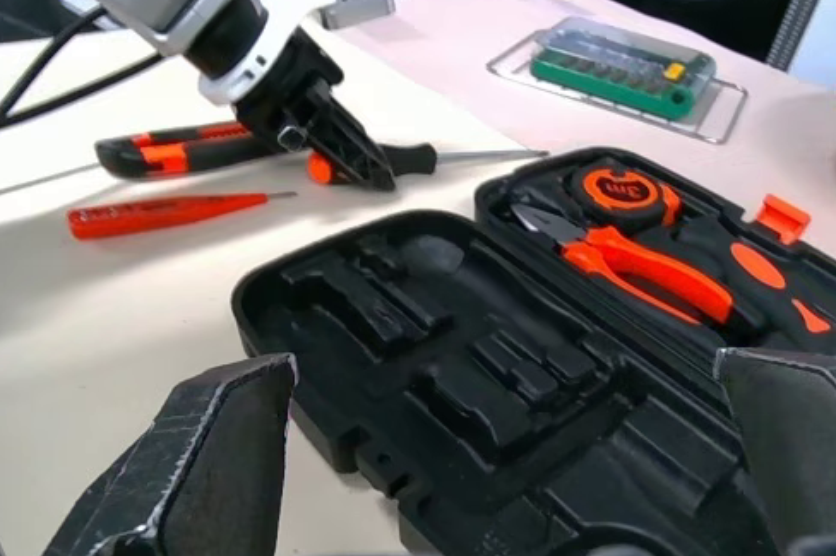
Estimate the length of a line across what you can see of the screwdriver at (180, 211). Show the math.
Real size ≈ 10.2 cm
Edge pixels: (70, 225), (265, 202)
Size in pixels = √((265 - 70)² + (225 - 202)²) = 196 px
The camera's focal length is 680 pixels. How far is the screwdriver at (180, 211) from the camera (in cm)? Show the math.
Depth = focal length × real size / size in pixels = 680 × 10.2 / 196 = 35.4 cm
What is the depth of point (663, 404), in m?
0.283
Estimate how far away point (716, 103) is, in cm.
60.0
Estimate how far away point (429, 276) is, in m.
0.335
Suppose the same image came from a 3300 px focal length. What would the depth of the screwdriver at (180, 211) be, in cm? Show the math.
Depth = focal length × real size / size in pixels = 3300 × 10.2 / 196 = 171.7 cm
